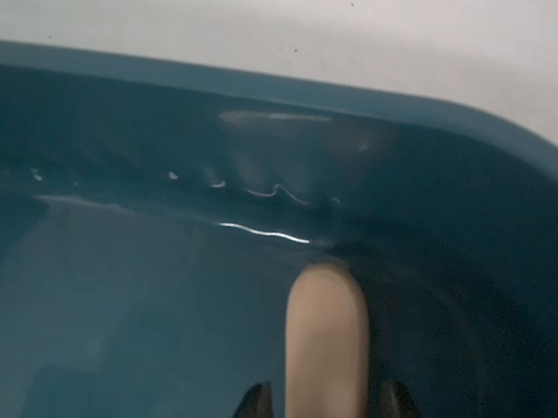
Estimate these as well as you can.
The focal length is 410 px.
What is the distance between the camera and the spot at (462, 76)? No need to be exact. Answer in a sentence.
Answer:
The camera is 14 cm from the spot at (462, 76).
What is the distance between the camera and the spot at (156, 414)? No need to be exact. Answer in a sentence.
Answer:
The camera is 13 cm from the spot at (156, 414).
What is the distance between the camera and the spot at (106, 174)? No need to be exact. Answer in a sentence.
Answer:
The camera is 14 cm from the spot at (106, 174).
What is the distance between the camera and the spot at (206, 96)? No need to be exact. Answer in a sentence.
Answer:
The camera is 8 cm from the spot at (206, 96).
What is the distance between the camera and the spot at (268, 335)? No need to be exact. Answer in a sentence.
Answer:
The camera is 13 cm from the spot at (268, 335).
What is the distance between the camera and the spot at (277, 249)? No need to be exact. Answer in a sentence.
Answer:
The camera is 13 cm from the spot at (277, 249).
Depth reading at the spot at (132, 160)? No need to be exact. Tell me briefly.
Answer:
Depth: 12 cm.
